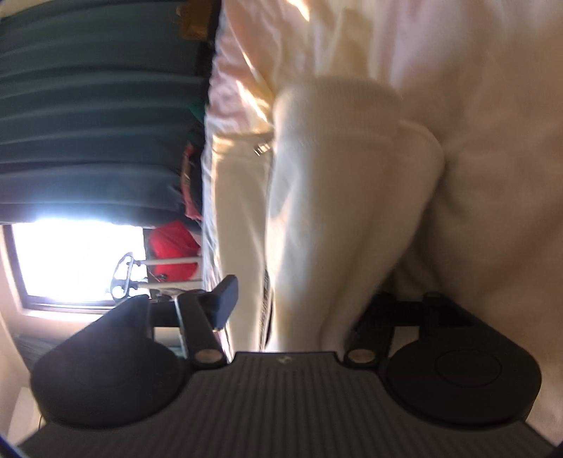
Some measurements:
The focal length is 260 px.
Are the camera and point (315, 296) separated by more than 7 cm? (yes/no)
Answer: Yes.
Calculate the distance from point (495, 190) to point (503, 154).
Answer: 1.4 cm.
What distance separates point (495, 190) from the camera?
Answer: 7.6 cm.
